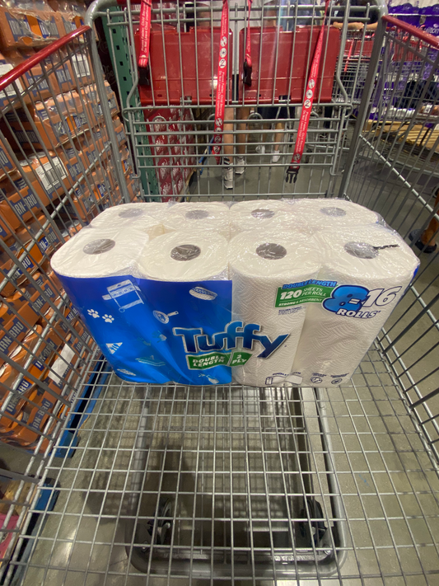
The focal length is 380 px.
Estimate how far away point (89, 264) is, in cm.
54.7
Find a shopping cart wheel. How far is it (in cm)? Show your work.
Pixel: (149, 535)
Edges: (131, 562), (170, 502)
Size in pixels = √((170 − 131)² + (562 − 502)²) = 72 px
Real size ≈ 12.5 cm
Distance = focal length × real size ÷ size in pixels = 380 × 12.5 ÷ 72 = 66.0 cm
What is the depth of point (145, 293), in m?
0.55
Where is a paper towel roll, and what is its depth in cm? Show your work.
Pixel: (352, 306)
Edges: (314, 385), (386, 228)
Size in pixels = √((386 − 314)² + (385 − 228)²) = 173 px
Real size ≈ 25.1 cm
Distance = focal length × real size ÷ size in pixels = 380 × 25.1 ÷ 173 = 55.1 cm
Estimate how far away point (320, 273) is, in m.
0.53
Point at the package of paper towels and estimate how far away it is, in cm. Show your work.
Pixel: (152, 302)
Edges: (68, 241), (230, 359)
Size in pixels = √((230 − 68)² + (359 − 241)²) = 200 px
Real size ≈ 30.0 cm
Distance = focal length × real size ÷ size in pixels = 380 × 30.0 ÷ 200 = 57.0 cm
